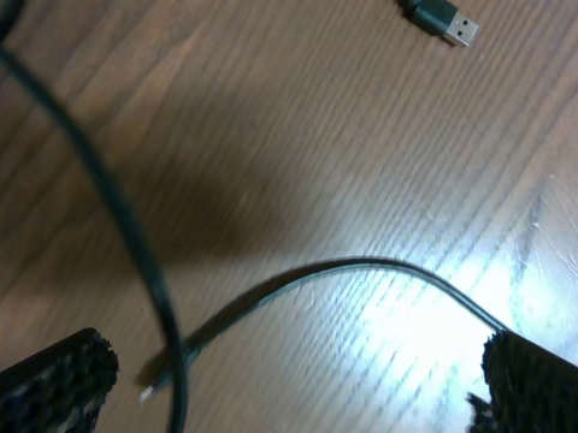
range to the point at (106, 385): 9 centimeters.
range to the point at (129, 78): 17 centimeters.
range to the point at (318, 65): 18 centimeters.
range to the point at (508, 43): 19 centimeters.
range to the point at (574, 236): 20 centimeters.
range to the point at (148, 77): 18 centimeters.
